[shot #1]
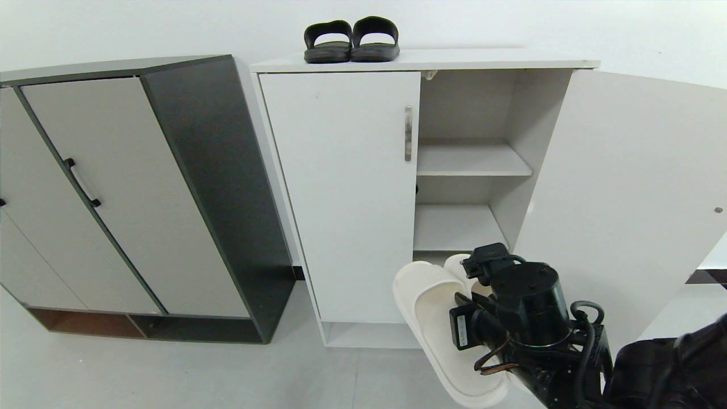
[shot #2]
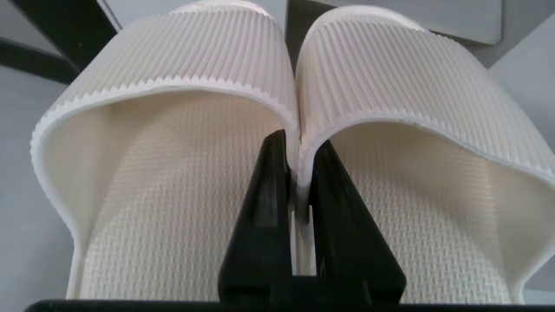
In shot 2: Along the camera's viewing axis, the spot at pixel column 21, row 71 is 583mm out.
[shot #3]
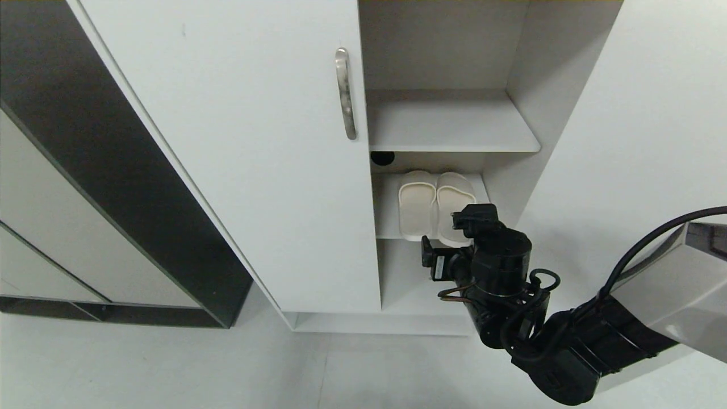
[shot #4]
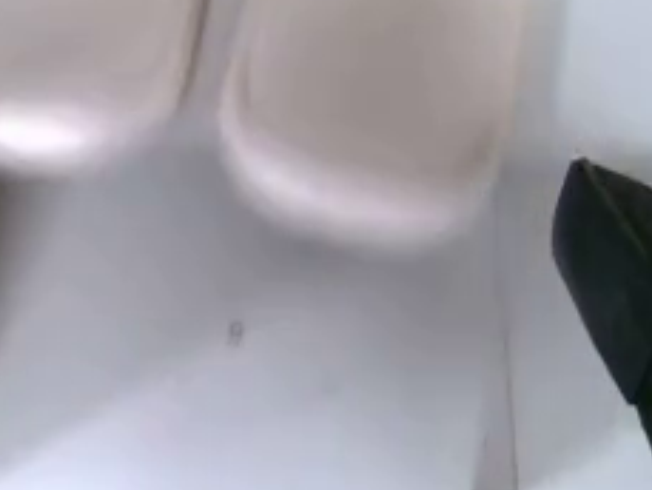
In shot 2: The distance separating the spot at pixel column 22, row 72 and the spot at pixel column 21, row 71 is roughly 3mm.
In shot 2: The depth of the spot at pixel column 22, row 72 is 584mm.
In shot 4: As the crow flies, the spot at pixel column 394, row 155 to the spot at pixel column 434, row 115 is 16mm.
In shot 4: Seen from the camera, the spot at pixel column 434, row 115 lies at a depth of 249mm.
